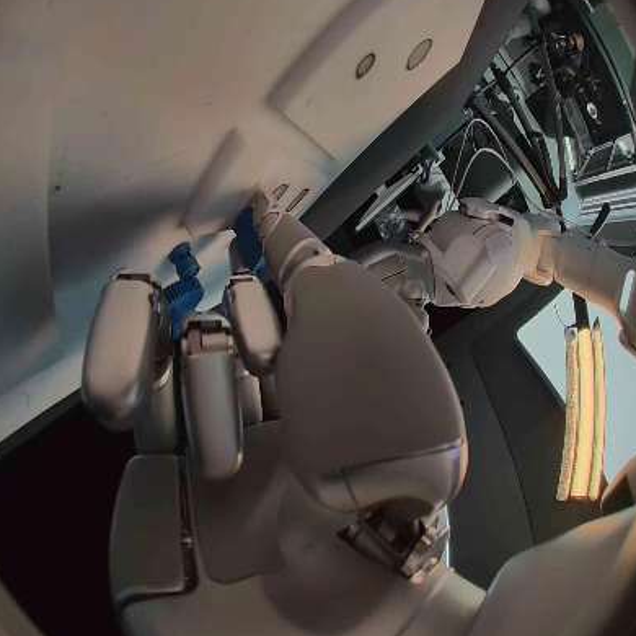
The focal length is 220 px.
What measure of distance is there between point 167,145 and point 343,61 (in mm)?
73

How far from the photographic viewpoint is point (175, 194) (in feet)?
0.242

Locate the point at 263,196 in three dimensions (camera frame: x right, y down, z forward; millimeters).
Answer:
(-30, -53, 110)

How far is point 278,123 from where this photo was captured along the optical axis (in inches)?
3.29

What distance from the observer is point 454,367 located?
238.5cm

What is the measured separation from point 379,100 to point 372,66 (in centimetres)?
4.2

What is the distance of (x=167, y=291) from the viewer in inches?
5.08

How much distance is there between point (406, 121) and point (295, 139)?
7.96 inches

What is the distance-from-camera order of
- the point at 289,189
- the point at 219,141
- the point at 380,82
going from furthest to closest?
the point at 289,189
the point at 380,82
the point at 219,141

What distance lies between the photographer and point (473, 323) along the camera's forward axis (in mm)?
2543

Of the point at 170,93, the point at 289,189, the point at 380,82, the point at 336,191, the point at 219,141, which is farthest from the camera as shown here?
the point at 336,191

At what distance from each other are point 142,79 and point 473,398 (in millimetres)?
2633

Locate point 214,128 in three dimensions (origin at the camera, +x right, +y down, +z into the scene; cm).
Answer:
(-3.7, -5.6, 6.2)

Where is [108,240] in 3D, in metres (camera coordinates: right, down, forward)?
(-0.082, -0.023, 0.059)

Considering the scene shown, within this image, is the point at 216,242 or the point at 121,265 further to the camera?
the point at 216,242

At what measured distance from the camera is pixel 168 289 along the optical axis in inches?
5.16

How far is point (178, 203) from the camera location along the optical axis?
0.080 m

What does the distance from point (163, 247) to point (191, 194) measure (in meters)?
0.032

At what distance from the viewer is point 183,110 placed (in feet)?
0.153

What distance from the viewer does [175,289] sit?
136 millimetres

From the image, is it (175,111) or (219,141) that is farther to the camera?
(219,141)

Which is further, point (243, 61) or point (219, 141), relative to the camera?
point (219, 141)

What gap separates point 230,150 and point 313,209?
7.99 inches
